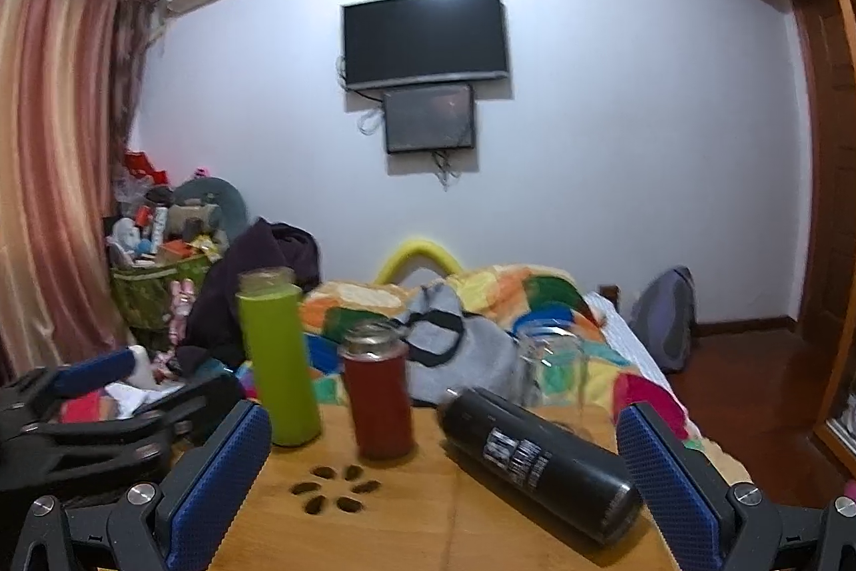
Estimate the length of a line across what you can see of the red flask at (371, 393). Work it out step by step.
Actual size ≈ 5.9 cm
Opposite edges: (346, 396), (408, 389)
Size in pixels = sqrt((408 - 346)^2 + (396 - 389)^2) = 62 px
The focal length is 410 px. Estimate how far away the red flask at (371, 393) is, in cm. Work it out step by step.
Depth = focal length * actual size / size in pixels = 410 * 5.9 / 62 = 39.0 cm
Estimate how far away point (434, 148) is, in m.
1.733
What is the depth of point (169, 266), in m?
1.545
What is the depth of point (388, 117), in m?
1.704
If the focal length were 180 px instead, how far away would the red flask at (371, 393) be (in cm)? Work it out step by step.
Depth = focal length * actual size / size in pixels = 180 * 5.9 / 62 = 17.1 cm
